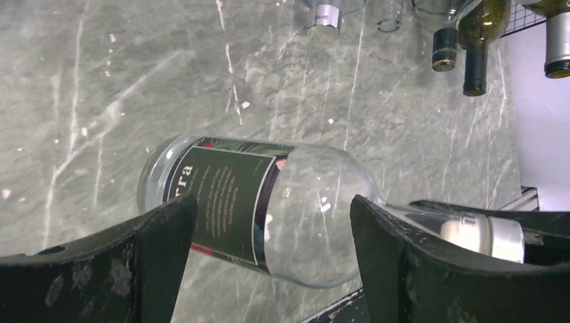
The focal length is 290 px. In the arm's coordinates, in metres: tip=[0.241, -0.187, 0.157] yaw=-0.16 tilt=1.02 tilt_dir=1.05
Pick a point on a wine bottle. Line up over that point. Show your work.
Wine bottle: at (556, 35)
Where the gripper would land: (263, 195)
Gap right in the picture ~ 0.368 m
Gap up in the picture ~ 0.179 m
Picture right, in the arm's axes = (cos(yaw), sin(yaw)) = (cos(-0.16), sin(-0.16)) = (0.987, -0.159)
Picture up, in the arm's axes = (-sin(yaw), cos(yaw)) = (0.159, 0.987)
Move = gap right * picture right + gap up * picture up = 0.368 * (0.987, -0.159) + 0.179 * (0.159, 0.987) = (0.392, 0.118) m
Target = tip + move = (0.241, -0.187) + (0.392, 0.118) = (0.633, -0.069) m
Length of the move = sqrt(0.392**2 + 0.118**2) = 0.409 m
Lined up before the move (within 0.02 m)? 0.409 >= 0.02, so no
